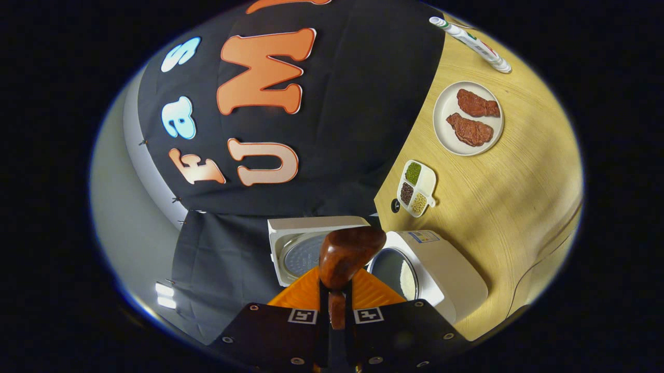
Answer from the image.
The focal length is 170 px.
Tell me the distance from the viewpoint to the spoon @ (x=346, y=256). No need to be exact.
8 cm.
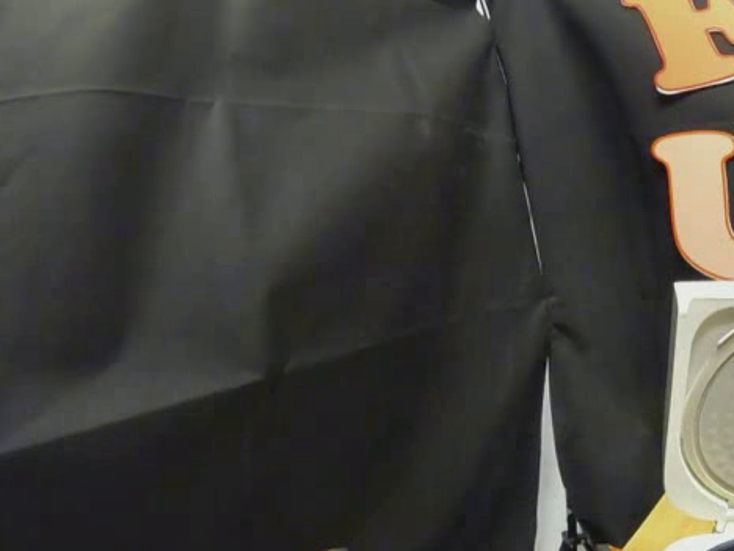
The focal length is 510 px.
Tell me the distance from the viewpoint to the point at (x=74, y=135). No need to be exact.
47 cm.
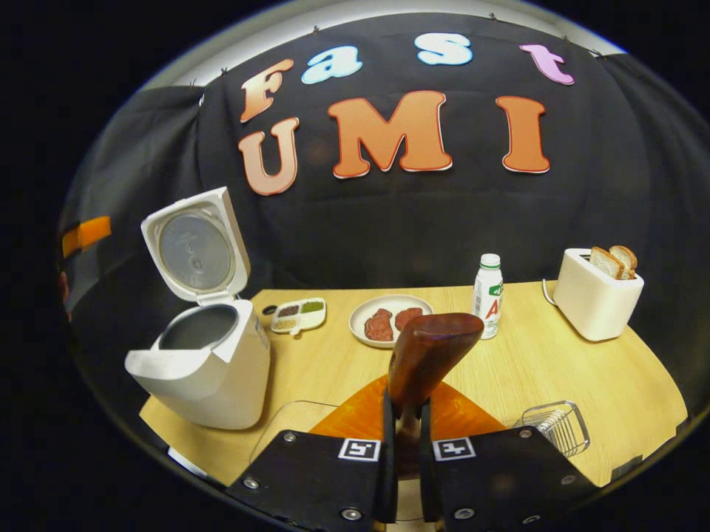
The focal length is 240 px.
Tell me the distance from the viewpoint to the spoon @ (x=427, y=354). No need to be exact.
7 cm.
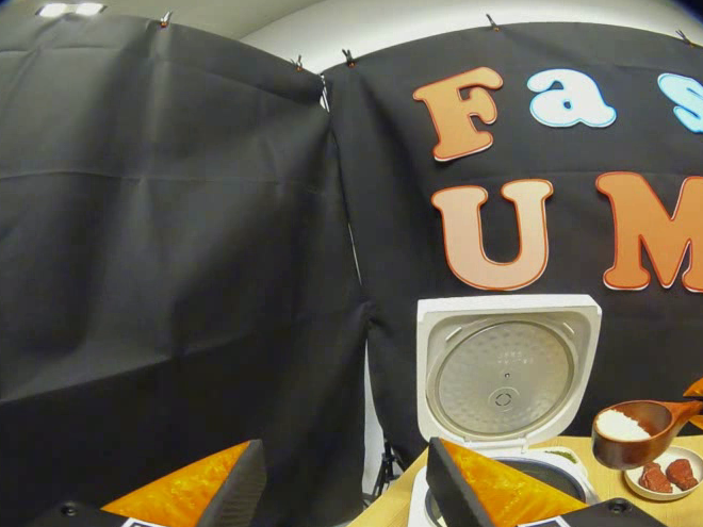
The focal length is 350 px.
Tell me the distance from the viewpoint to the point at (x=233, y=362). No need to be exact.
66 cm.
